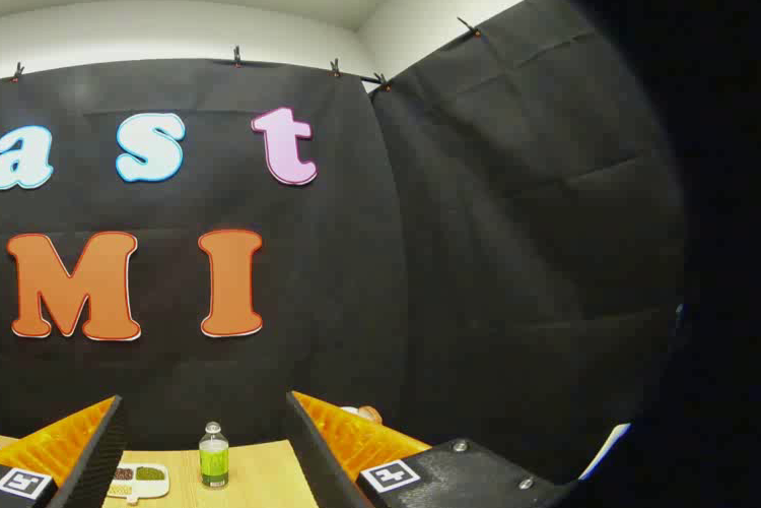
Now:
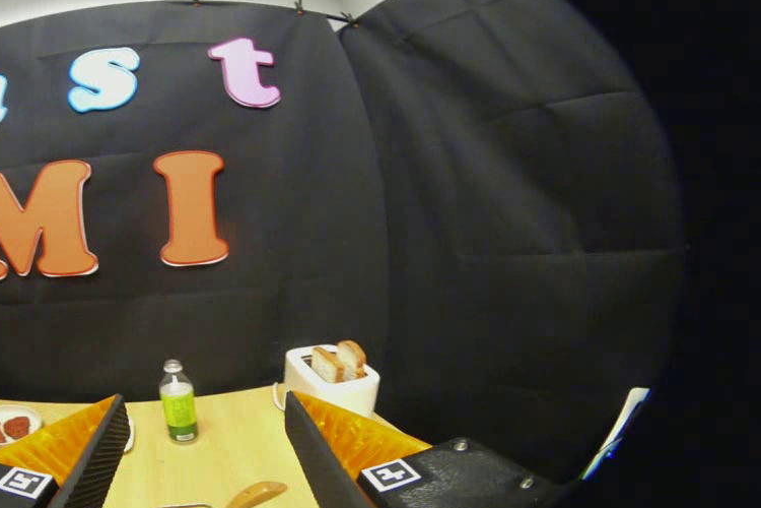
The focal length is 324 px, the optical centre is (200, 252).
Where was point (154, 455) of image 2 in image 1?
[190, 498]
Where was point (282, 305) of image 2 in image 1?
[308, 370]
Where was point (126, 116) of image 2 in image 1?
[172, 189]
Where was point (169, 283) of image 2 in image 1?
[207, 351]
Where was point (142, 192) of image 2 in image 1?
[184, 266]
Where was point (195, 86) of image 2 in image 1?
[238, 161]
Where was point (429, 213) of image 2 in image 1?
[447, 286]
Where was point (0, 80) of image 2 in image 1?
[45, 135]
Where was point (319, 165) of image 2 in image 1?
[349, 240]
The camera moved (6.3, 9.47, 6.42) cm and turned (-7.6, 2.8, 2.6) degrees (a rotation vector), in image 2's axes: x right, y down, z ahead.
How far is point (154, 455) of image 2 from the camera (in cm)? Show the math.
In image 1: (190, 498)
Lens distortion: too large to triangulate
Depth ≈ 49.7 cm
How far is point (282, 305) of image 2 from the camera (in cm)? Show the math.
In image 1: (308, 370)
Lens distortion: too large to triangulate
Depth ≈ 81.3 cm
